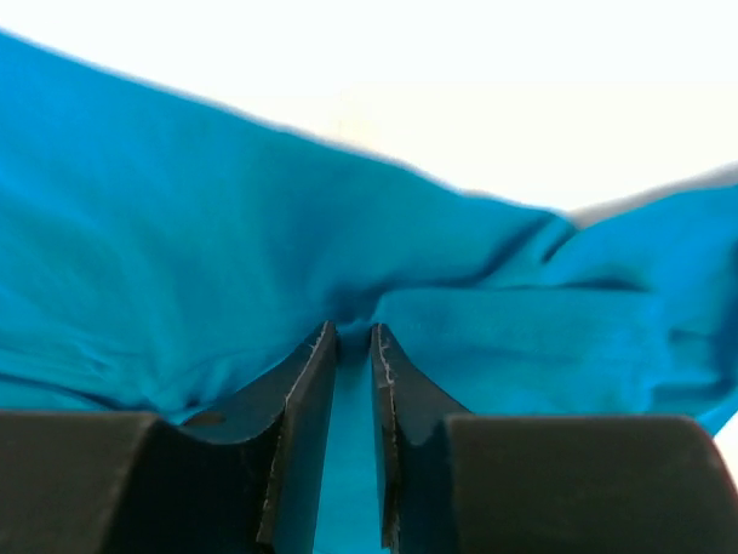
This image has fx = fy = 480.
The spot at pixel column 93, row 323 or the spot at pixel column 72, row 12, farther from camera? The farther one is the spot at pixel column 93, row 323.
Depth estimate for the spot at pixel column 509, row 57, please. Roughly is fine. Its depth is about 6 in.
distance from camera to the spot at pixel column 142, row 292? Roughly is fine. Maybe 7 in.
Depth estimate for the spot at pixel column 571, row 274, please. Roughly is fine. Looks like 6 in.
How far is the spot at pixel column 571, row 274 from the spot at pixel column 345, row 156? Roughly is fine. 3 in or so.
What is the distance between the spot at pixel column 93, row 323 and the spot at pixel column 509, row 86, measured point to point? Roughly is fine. Straight line: 6 in.
